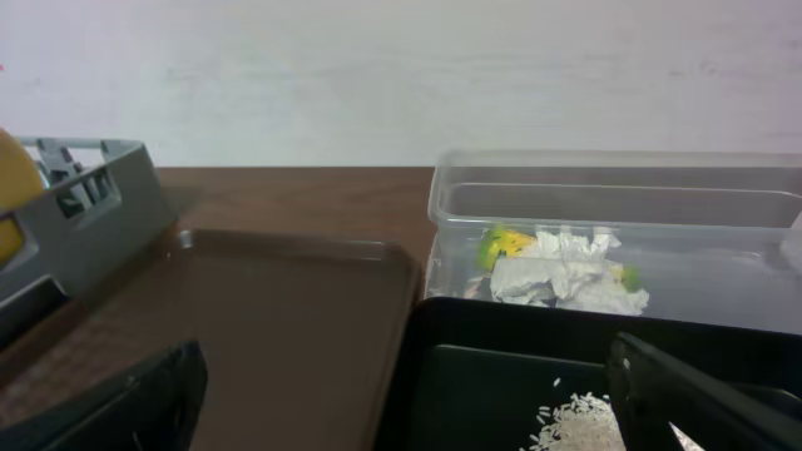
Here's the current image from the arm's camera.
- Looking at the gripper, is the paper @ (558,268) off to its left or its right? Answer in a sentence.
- With the gripper as reference, the paper @ (558,268) sits to the right.
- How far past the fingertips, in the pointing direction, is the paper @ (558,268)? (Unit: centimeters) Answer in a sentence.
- Only counting the approach direction, the paper @ (558,268) is forward of the fingertip plane by 21.1 centimeters.
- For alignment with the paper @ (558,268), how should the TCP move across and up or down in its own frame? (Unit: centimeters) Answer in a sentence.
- To center the paper @ (558,268) on the tool axis, the gripper moves 12.8 centimeters to the right and 9.7 centimeters down.
